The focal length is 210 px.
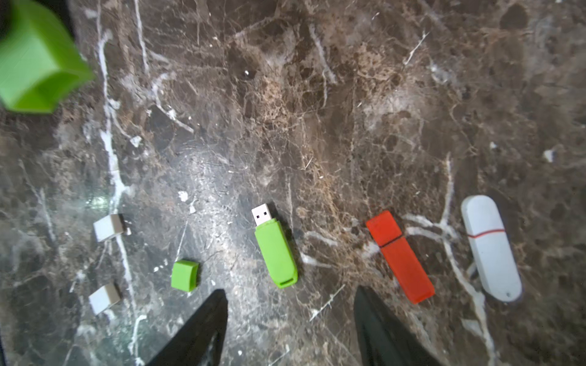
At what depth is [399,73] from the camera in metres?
0.144

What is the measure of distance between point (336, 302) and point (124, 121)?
0.724 feet

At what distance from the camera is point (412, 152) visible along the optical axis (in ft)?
0.461

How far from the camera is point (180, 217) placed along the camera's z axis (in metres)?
0.166

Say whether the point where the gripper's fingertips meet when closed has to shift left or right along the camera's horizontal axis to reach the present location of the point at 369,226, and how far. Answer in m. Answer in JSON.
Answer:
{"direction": "right", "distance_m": 0.050}

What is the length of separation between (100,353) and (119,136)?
173 mm

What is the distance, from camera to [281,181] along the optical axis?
0.505ft

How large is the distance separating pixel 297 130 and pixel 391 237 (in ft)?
0.310

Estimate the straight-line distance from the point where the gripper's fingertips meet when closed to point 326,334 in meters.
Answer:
0.073

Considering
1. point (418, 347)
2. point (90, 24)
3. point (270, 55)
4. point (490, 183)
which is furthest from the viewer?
point (90, 24)

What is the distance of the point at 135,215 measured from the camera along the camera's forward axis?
0.172m

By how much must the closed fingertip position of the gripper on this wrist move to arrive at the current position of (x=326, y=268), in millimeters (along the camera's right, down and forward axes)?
(23, 7, 51)

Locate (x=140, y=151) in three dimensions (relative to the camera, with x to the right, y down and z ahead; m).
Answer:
(-0.129, -0.024, 0.174)

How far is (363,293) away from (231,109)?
0.147 m

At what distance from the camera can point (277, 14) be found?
0.525ft

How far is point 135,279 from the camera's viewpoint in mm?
170

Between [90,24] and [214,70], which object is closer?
[214,70]

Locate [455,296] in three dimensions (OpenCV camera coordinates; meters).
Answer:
(0.106, 0.069, 0.133)

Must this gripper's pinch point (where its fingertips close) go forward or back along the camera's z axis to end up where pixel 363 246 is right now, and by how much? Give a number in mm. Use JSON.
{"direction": "forward", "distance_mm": 48}

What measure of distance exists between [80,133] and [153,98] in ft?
0.256

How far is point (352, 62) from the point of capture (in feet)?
0.490

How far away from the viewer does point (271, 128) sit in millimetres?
157

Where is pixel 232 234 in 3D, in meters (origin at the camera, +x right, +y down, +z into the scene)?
(-0.047, 0.038, 0.158)

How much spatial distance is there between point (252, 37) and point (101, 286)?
0.761 ft

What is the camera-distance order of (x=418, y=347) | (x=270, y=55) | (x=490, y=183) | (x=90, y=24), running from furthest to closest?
1. (x=90, y=24)
2. (x=270, y=55)
3. (x=490, y=183)
4. (x=418, y=347)

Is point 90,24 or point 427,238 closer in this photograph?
point 427,238
